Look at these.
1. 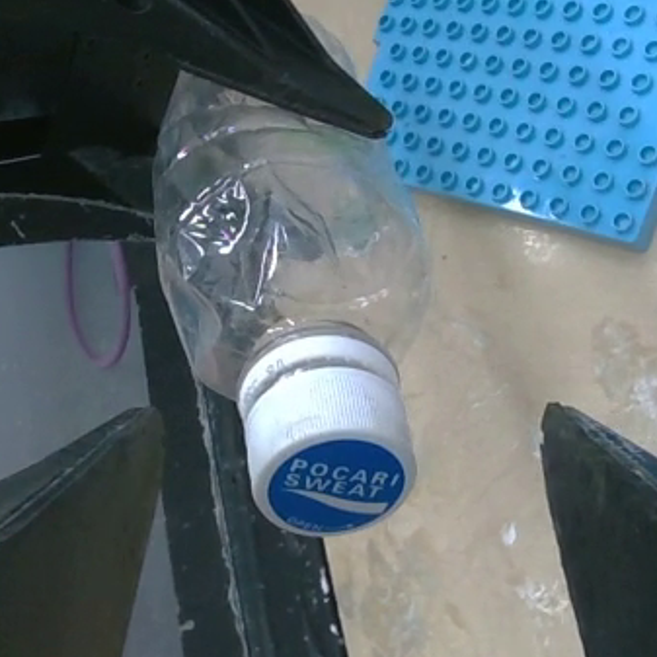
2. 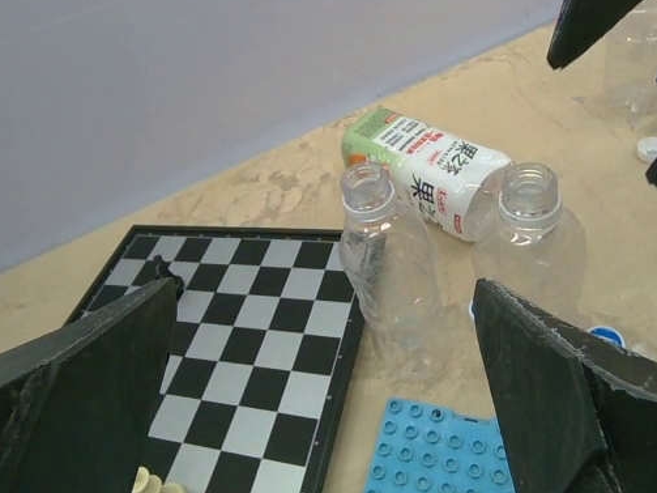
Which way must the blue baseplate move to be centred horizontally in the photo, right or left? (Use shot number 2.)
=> left
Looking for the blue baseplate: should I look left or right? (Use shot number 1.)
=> right
